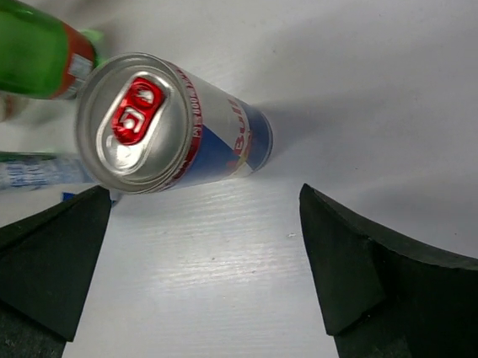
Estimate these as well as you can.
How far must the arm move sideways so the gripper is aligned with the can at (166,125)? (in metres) left 0.012 m
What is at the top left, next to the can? A shiny green object with a reddish label
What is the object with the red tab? It is a drink can with a silver top.
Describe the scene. A drink can stands on a pale, smooth surface, with a green object and a clear, bluish object partly visible at the left edge. Two dark gripper fingers reach in from the bottom corners.
